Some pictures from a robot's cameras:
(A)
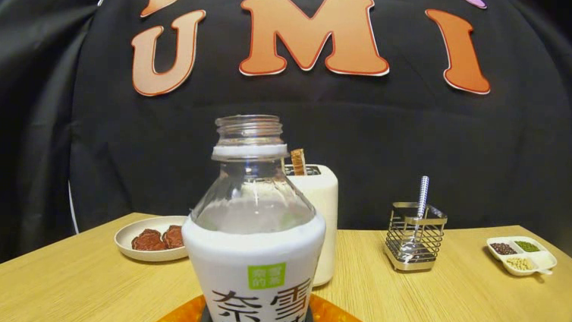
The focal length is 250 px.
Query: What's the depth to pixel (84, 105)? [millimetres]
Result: 682 millimeters
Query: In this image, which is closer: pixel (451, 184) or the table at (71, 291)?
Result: the table at (71, 291)
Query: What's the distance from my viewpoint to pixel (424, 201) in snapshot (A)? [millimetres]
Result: 349 millimeters
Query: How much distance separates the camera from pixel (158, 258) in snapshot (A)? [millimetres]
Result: 325 millimeters
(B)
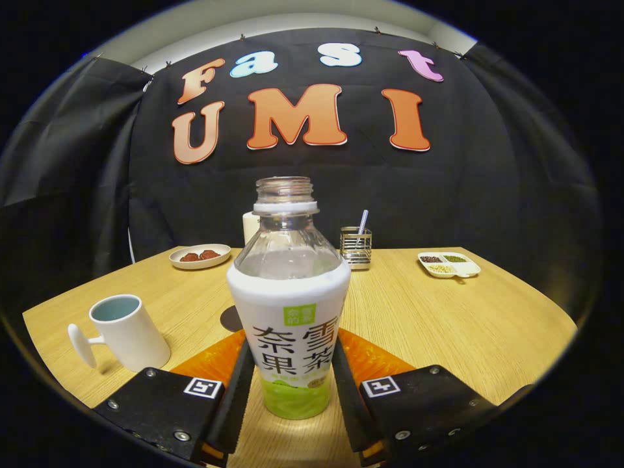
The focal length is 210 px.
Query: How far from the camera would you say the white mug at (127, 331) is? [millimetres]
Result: 128 millimeters
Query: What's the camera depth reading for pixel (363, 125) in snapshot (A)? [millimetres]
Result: 492 millimeters
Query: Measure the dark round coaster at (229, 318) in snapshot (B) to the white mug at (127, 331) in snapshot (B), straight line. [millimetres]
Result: 168 millimeters
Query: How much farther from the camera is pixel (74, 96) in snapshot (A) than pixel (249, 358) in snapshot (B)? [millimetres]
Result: 591 millimeters
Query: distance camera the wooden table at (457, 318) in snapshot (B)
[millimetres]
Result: 240 millimeters
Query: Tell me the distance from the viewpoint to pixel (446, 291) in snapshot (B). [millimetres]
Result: 328 millimeters
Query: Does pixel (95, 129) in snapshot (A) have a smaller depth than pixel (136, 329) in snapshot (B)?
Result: no
